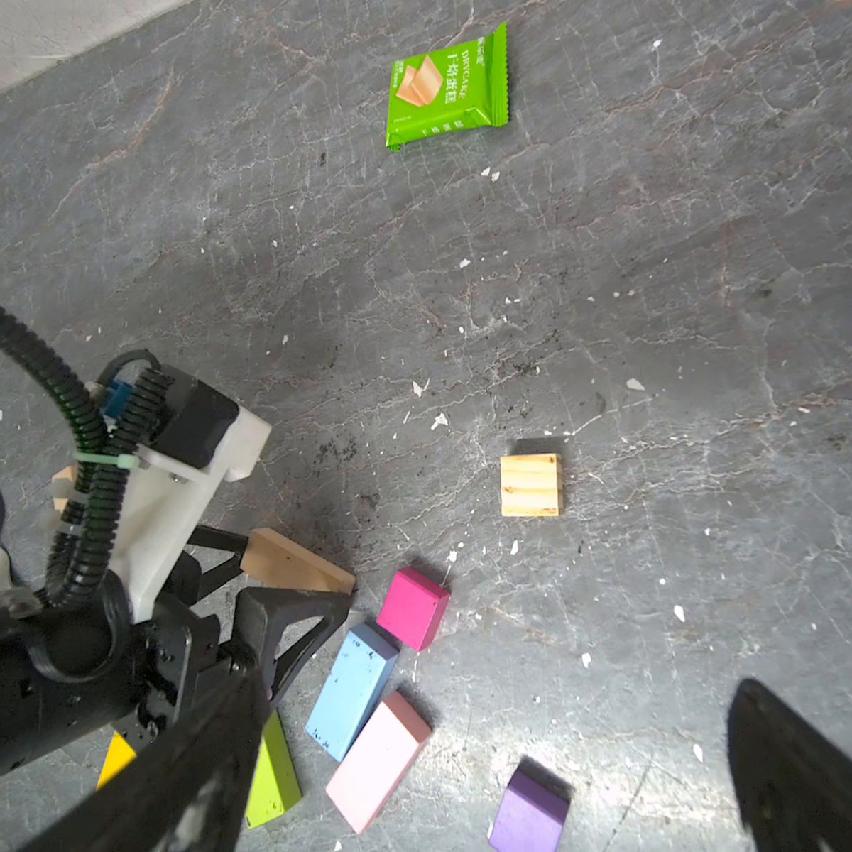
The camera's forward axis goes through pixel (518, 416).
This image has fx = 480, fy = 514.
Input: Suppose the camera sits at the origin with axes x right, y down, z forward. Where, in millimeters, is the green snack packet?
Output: (-29, -190, 286)
